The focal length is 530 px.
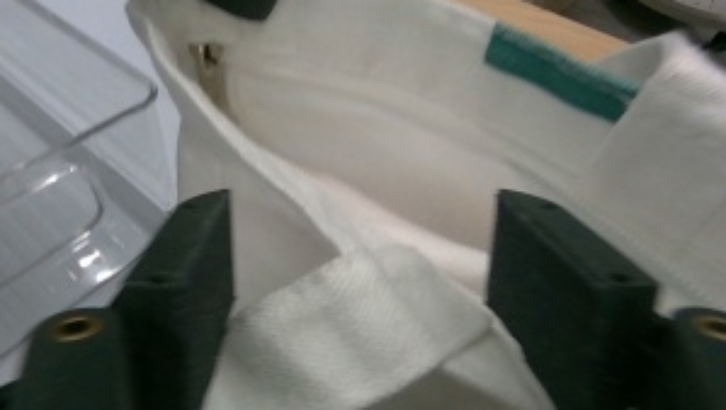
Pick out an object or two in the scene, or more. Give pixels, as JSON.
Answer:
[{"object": "strap", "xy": [341, 348]}]

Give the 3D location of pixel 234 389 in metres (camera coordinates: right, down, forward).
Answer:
(-0.021, 0.029, 0.083)

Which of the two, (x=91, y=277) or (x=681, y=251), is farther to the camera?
(x=91, y=277)

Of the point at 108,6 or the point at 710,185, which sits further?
the point at 108,6

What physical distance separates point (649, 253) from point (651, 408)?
4.0cm

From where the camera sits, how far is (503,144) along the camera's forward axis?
0.130m

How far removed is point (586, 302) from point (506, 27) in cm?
6.9

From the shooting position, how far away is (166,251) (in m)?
0.075

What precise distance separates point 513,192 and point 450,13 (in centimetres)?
4.8

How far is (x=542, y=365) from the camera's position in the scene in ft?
0.280

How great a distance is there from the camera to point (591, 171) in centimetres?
11.4

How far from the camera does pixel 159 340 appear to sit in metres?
0.067

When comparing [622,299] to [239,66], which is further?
[239,66]

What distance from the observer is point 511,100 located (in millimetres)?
124

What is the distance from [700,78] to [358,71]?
0.073m

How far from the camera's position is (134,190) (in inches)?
9.68

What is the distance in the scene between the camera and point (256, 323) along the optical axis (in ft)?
0.281

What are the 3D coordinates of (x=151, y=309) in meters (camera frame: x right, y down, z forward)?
(-0.027, 0.013, 0.066)
